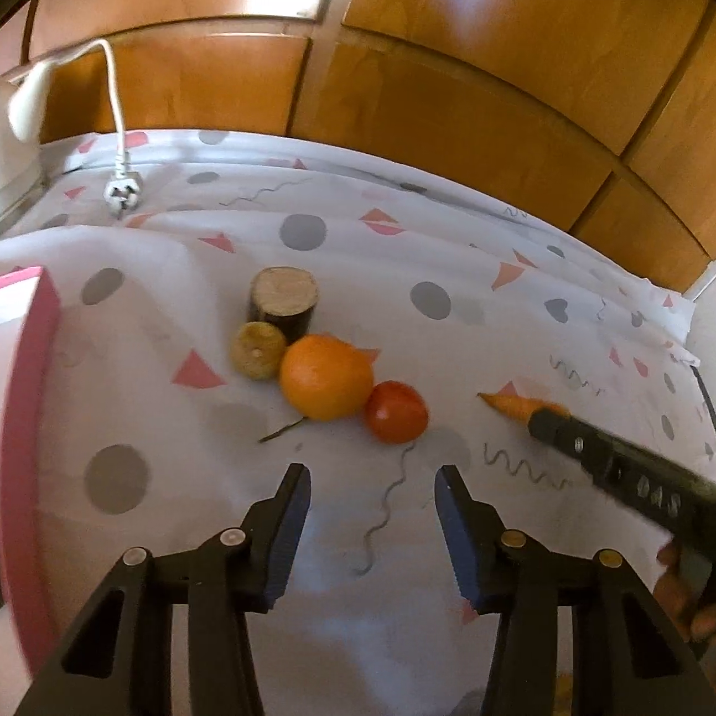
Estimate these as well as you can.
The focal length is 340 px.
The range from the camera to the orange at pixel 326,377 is 0.137m.
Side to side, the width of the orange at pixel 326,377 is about 0.040m.
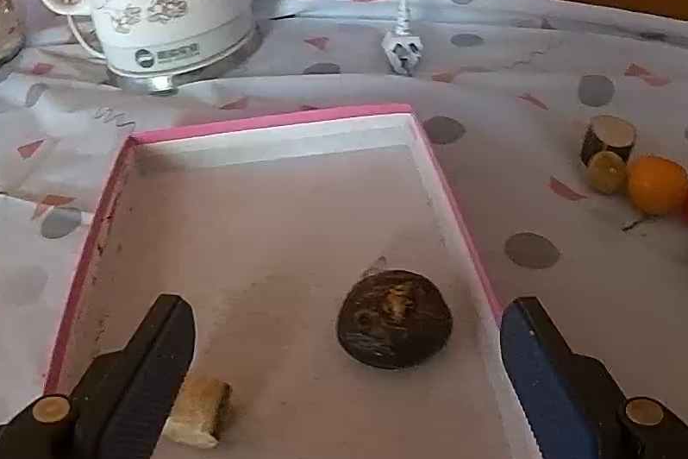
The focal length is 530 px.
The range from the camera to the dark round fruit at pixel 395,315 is 0.211m.
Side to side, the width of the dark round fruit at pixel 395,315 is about 0.048m.
